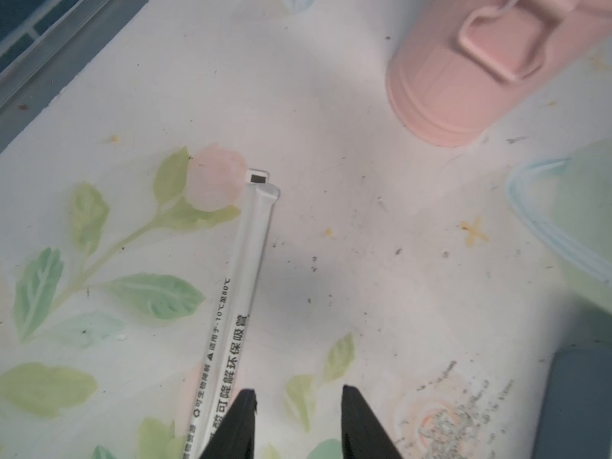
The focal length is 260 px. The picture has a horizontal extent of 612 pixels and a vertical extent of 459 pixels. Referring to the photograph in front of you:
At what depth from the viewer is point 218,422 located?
0.463ft

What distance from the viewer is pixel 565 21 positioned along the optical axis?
117 mm

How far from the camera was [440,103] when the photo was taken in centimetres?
17.5

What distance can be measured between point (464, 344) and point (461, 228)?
0.08m

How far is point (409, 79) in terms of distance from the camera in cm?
18.5

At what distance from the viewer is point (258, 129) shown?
185 mm

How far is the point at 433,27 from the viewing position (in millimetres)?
156

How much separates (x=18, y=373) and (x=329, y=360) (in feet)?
0.57

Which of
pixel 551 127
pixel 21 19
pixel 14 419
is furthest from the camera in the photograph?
pixel 551 127

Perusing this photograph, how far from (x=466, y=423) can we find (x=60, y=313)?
25.9 centimetres

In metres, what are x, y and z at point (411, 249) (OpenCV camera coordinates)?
(0.075, 0.015, 0.186)

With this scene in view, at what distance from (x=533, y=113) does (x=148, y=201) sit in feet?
1.02

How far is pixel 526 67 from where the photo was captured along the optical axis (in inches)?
5.41

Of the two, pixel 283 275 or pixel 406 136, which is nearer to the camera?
pixel 283 275

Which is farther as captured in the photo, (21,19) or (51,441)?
(21,19)

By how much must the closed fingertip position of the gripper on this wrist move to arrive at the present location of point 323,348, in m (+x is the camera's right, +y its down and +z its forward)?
(0.014, 0.015, 0.069)

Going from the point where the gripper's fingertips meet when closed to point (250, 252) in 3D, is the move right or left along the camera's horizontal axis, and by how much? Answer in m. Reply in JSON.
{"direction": "left", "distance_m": 0.033}

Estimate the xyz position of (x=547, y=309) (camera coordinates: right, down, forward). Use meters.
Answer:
(0.179, 0.056, 0.195)

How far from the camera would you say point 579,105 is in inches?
9.58

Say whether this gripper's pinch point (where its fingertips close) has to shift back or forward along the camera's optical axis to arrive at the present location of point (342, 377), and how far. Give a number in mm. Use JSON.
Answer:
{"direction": "forward", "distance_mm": 67}

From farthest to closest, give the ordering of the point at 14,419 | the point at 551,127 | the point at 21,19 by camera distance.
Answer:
the point at 551,127
the point at 21,19
the point at 14,419

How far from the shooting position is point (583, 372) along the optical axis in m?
0.17

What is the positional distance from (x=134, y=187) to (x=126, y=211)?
15 millimetres

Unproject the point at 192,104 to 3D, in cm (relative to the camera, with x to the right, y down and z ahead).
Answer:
(-7.9, -8.0, 18.0)

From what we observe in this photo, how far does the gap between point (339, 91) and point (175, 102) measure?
11.9 centimetres

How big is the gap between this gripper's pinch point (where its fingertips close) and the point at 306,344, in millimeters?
69
